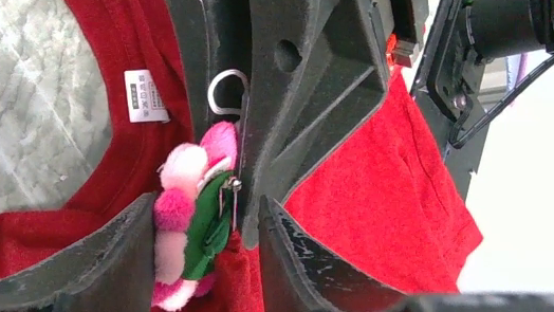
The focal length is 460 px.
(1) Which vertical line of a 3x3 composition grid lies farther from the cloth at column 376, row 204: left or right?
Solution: left
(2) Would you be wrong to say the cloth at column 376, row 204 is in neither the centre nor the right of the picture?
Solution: yes
